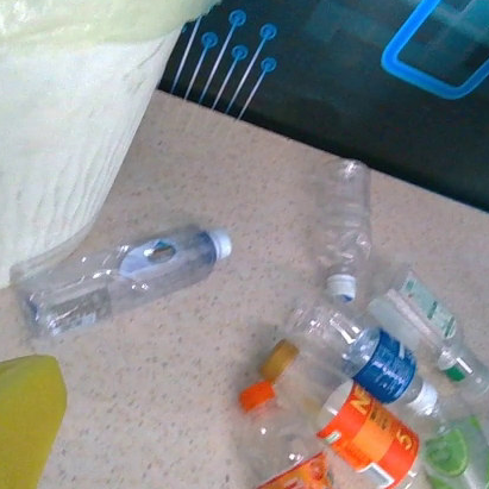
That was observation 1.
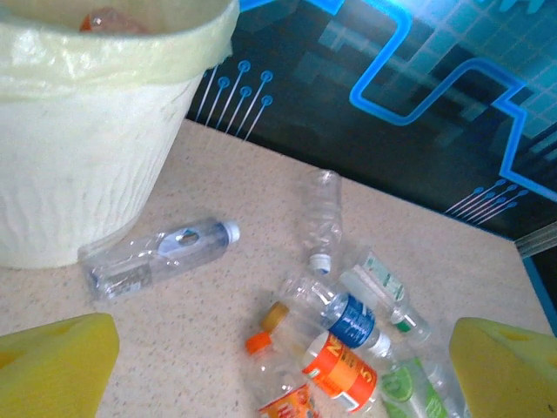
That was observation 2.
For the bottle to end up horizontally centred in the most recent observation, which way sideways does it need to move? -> right
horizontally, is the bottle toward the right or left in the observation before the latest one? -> left
